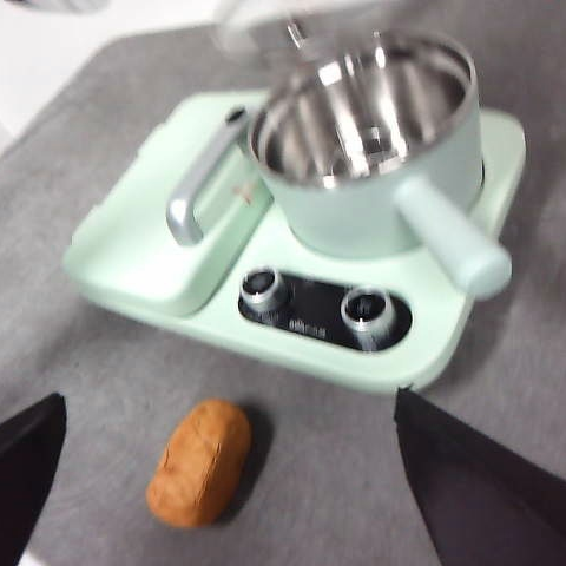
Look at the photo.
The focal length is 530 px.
To face the potato head-on, the arm should shift in its camera frame down.
The axial distance from the jaws to the potato is 18.0 centimeters.
Relative to the end effector, the potato falls on the left.
